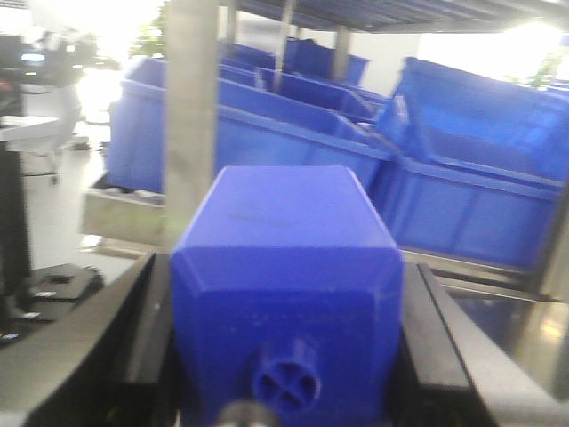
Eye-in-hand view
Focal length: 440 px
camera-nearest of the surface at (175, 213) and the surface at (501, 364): the surface at (501, 364)
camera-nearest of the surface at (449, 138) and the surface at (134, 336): the surface at (134, 336)
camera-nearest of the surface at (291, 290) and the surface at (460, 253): the surface at (291, 290)
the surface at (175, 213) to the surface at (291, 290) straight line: 53.2 centimeters
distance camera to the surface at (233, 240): 8.2 centimeters
